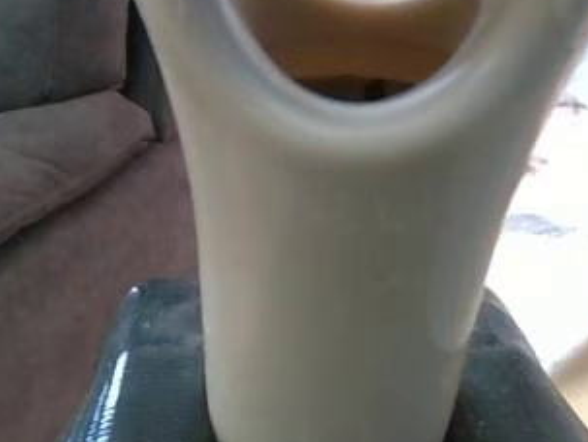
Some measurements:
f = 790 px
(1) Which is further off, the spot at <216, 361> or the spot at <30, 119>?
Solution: The spot at <30, 119>
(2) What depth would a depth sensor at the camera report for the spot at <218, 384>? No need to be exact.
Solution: About 6 cm
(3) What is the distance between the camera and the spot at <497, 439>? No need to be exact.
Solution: About 6 cm
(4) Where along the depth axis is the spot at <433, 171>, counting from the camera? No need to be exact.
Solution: About 8 cm
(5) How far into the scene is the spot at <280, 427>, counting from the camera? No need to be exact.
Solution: About 6 cm
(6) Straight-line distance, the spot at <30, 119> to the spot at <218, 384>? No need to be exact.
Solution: About 82 cm
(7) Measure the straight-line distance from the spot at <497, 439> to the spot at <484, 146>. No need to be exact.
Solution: About 3 cm
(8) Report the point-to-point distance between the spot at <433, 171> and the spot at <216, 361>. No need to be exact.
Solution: About 3 cm
